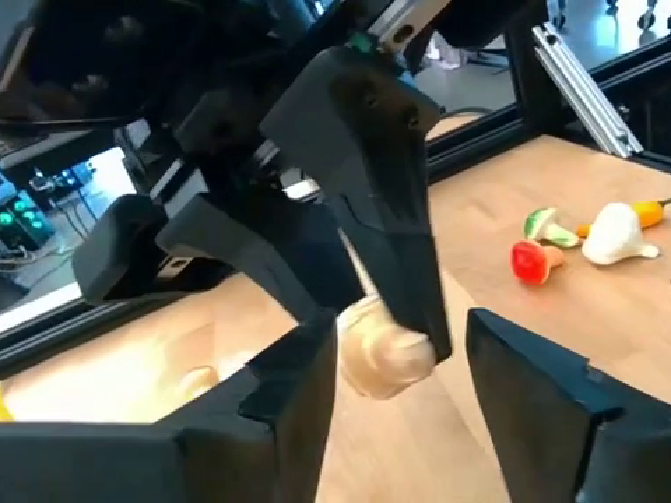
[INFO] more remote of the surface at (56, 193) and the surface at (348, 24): The surface at (56, 193).
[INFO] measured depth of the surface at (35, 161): 0.960 m.
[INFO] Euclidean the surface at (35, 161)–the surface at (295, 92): 1.050 m.
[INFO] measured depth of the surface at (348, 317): 0.124 m.
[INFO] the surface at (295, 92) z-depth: 0.111 m.
